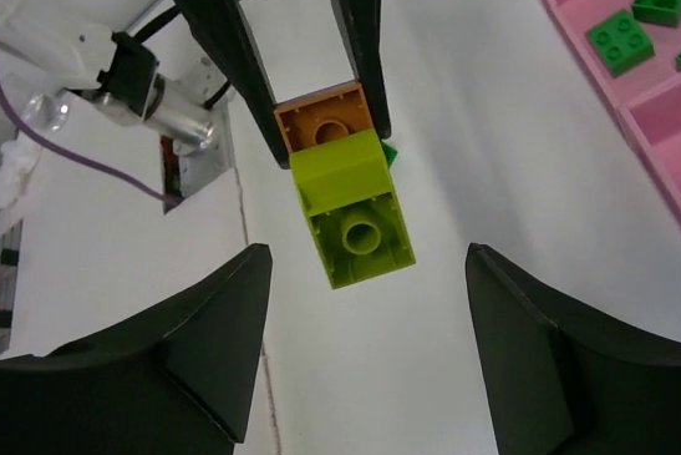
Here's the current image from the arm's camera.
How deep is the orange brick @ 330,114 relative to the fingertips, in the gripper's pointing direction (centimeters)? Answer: About 6 cm, forward only.
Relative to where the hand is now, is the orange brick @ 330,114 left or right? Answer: Left, that's it.
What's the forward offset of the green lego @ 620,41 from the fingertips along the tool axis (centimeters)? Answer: It's 23 cm.
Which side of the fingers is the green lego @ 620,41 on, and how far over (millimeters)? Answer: Looks like 184 mm to the right.
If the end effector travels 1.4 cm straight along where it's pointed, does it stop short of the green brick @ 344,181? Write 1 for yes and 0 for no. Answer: 1
